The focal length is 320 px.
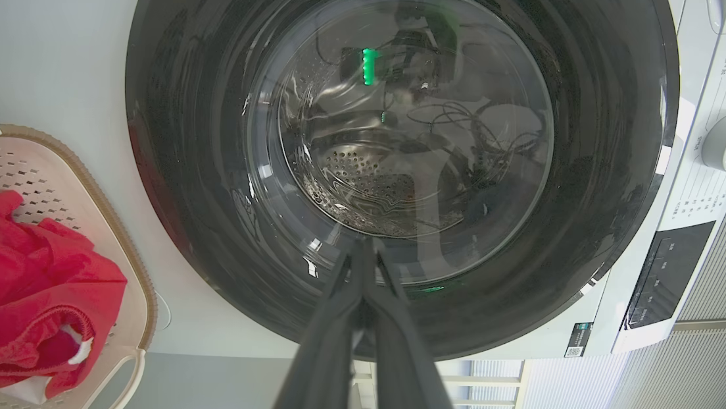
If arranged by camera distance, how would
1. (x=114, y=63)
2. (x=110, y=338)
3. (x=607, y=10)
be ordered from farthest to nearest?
(x=110, y=338), (x=114, y=63), (x=607, y=10)

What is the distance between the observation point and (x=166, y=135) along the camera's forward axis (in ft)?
0.906

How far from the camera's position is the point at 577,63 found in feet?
0.741

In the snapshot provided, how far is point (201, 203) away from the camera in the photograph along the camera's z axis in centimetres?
31.0

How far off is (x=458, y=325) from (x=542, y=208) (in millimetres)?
150

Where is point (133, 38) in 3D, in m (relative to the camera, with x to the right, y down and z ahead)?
(-0.172, -0.124, 0.236)

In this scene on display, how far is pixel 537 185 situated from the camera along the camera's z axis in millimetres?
291

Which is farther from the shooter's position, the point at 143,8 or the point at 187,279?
the point at 187,279

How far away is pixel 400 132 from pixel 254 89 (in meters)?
0.141

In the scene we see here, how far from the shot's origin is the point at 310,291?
1.171 ft

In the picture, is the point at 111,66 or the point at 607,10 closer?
the point at 607,10

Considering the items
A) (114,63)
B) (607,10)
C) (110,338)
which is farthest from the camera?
(110,338)

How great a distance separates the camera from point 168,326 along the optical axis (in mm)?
468

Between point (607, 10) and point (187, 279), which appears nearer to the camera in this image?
point (607, 10)

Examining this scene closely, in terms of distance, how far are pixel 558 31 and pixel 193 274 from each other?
44.8cm

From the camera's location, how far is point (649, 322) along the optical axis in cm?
35.8

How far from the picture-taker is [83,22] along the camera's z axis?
0.268m

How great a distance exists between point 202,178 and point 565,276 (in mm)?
349

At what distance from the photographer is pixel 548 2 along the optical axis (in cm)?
21.1

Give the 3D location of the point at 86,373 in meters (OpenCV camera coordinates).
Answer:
(-0.247, 0.151, 0.289)

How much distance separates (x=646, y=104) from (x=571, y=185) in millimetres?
81

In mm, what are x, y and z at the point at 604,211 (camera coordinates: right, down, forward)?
(205, 6, 266)

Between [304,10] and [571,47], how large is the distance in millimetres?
200
